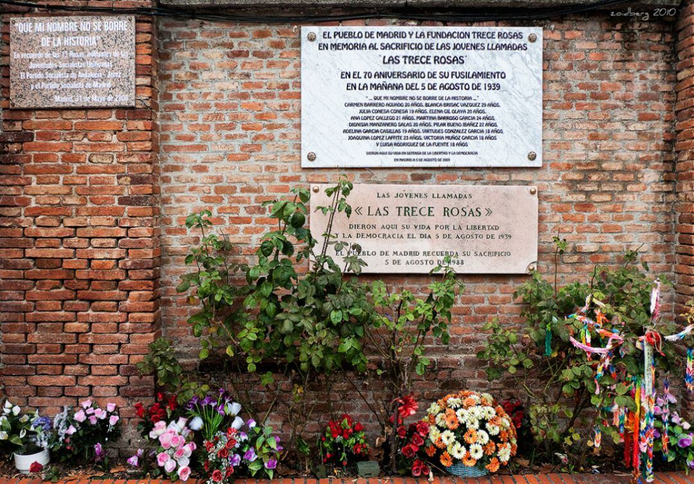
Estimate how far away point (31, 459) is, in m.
3.812
